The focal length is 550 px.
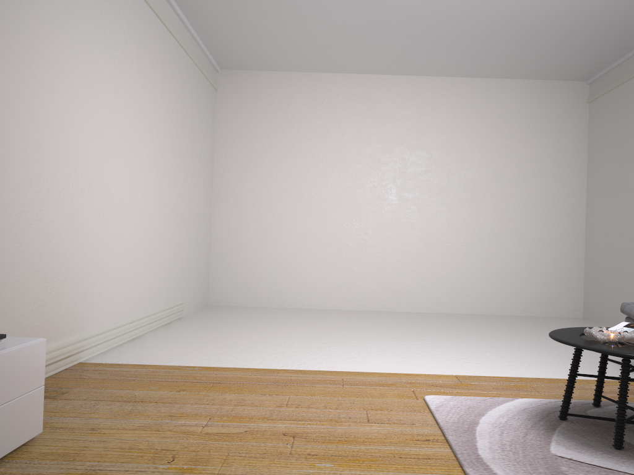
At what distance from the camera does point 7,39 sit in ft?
9.30

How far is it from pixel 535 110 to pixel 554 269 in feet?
7.14

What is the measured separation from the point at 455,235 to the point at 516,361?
129 inches

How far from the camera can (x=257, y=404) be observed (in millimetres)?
2895

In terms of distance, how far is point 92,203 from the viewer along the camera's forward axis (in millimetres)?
3863

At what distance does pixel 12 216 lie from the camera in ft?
9.59

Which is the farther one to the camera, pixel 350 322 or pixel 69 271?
pixel 350 322

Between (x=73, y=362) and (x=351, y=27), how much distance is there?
4.27 meters

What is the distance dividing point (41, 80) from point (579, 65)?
6.12 m

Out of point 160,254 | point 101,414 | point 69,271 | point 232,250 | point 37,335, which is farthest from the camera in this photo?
point 232,250

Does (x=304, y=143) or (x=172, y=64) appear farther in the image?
(x=304, y=143)

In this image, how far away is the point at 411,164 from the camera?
7446 millimetres

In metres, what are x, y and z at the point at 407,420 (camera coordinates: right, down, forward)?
(0.34, 0.90, 2.72)

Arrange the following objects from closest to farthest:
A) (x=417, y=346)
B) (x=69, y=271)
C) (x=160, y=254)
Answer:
1. (x=69, y=271)
2. (x=417, y=346)
3. (x=160, y=254)

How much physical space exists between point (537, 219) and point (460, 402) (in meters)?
4.99

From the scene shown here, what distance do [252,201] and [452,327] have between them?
10.4ft

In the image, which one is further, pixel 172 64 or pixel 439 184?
pixel 439 184

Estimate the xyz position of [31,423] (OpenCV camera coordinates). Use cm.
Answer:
(-125, 76, 223)

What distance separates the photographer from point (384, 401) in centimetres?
304

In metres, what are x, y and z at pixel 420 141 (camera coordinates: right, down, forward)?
(1.10, -1.31, 7.45)

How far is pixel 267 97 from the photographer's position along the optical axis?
7.47 metres

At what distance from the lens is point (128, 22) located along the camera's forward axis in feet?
14.4

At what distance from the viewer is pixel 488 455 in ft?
7.41
